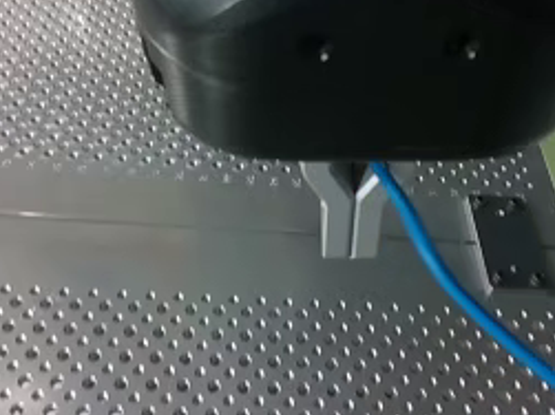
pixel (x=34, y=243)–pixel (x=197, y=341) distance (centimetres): 15
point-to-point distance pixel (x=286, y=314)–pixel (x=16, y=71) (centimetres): 36
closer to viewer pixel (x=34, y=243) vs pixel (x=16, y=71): pixel (x=34, y=243)
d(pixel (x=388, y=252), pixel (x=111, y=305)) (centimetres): 22
